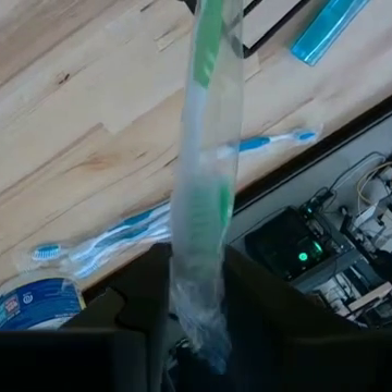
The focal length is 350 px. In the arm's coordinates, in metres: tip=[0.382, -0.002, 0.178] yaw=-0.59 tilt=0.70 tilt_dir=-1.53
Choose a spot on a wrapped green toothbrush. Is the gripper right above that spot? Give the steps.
Wrapped green toothbrush: at (209, 175)
Going straight down, the gripper lands at: (38, 8)
Offset right in the image ≈ 0.007 m
Offset up in the image ≈ 0.025 m (as if seen from straight overhead; perspective puts the point's pixel below the landing spot)
Image right, in the arm's axes = (cos(yaw), sin(yaw)) = (cos(-0.59), sin(-0.59)) = (0.831, -0.556)
Image up, in the arm's axes = (-sin(yaw), cos(yaw)) = (0.556, 0.831)
Move = offset right × image right + offset up × image up = 0.007 × (0.831, -0.556) + 0.025 × (0.556, 0.831) = (0.020, 0.017) m
Goal = tip + move = (0.382, -0.002) + (0.020, 0.017) = (0.402, 0.015) m
Distance to move = √(0.020² + 0.017²) = 0.026 m
Lined up (within 0.02 m)? 0.026 ≥ 0.02, so no
